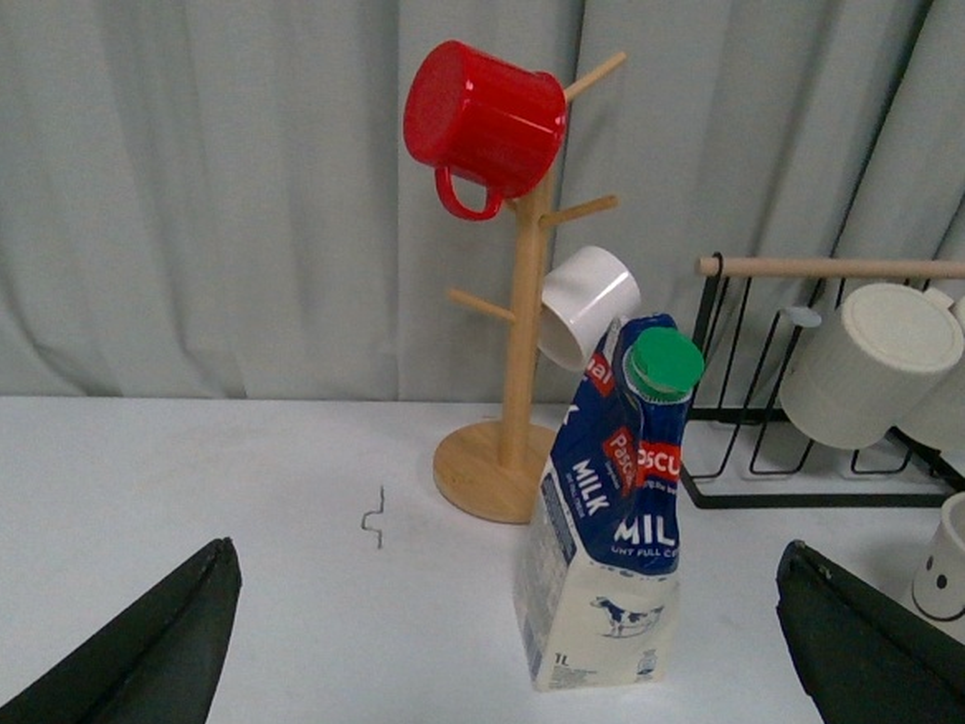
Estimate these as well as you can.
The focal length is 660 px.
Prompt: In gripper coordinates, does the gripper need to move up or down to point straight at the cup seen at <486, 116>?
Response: up

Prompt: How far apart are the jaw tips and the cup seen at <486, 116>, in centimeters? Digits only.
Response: 30.4

